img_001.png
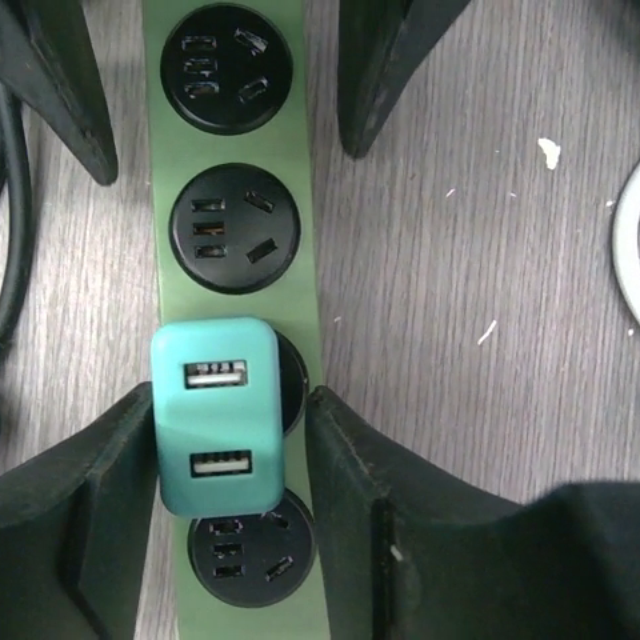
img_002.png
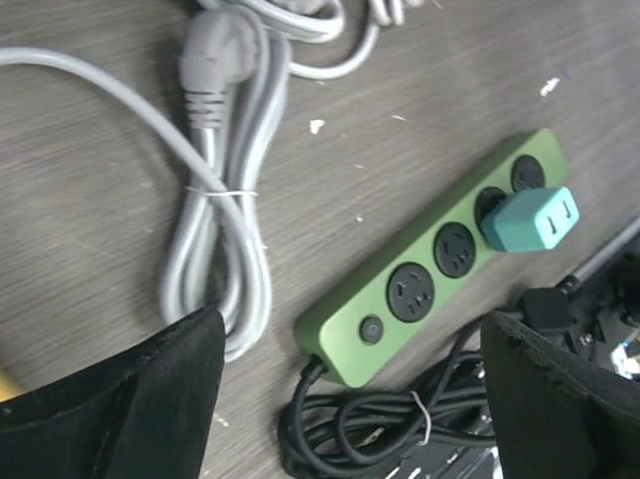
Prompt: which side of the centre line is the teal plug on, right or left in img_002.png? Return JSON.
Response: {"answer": "right"}

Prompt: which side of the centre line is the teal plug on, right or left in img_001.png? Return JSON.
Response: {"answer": "left"}

